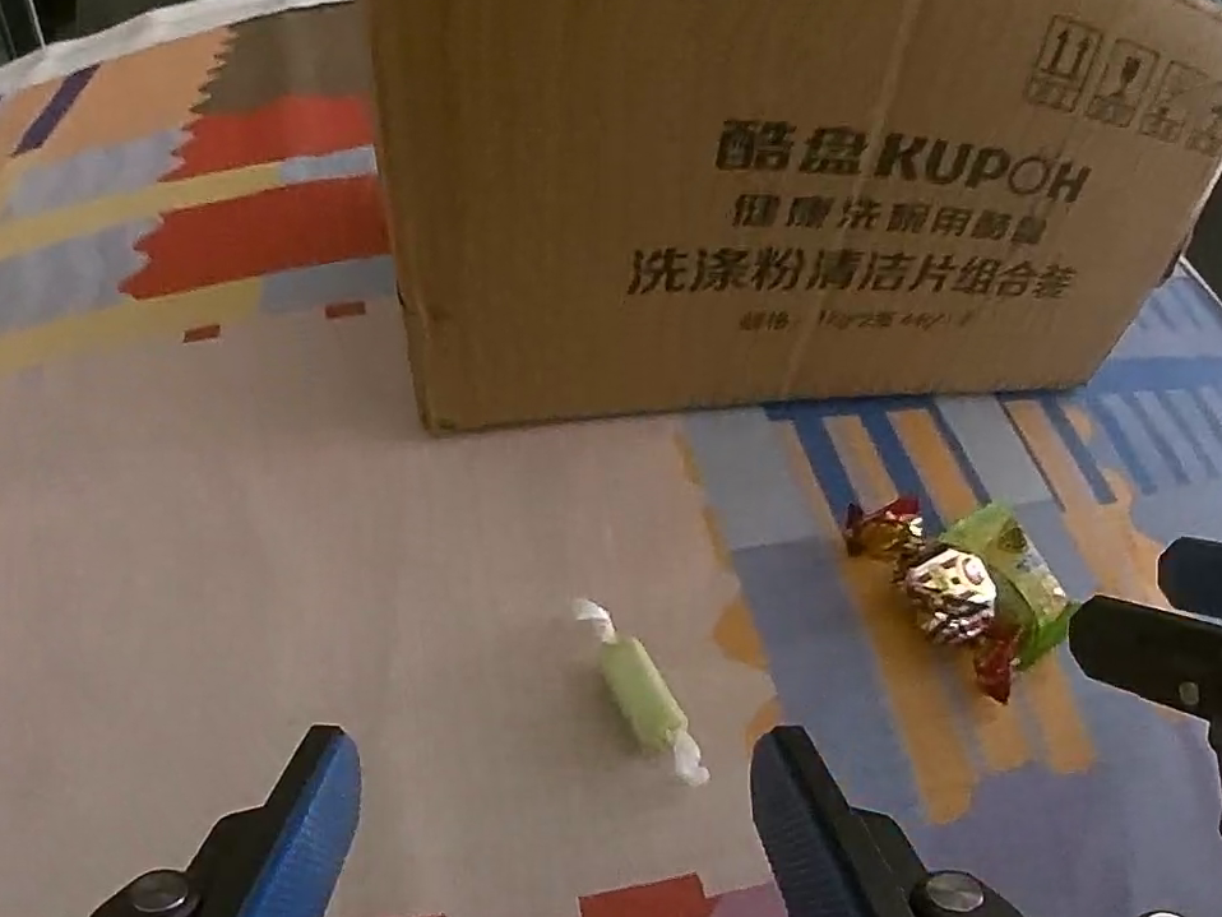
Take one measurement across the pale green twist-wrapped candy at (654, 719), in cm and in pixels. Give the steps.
Physical size ≈ 5.1 cm
Endpoints: (585, 599), (693, 785)
Size in the image = √((693 - 585)² + (785 - 599)²) = 215 px
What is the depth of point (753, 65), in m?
0.126
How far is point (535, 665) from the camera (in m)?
0.179
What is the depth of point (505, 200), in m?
0.148
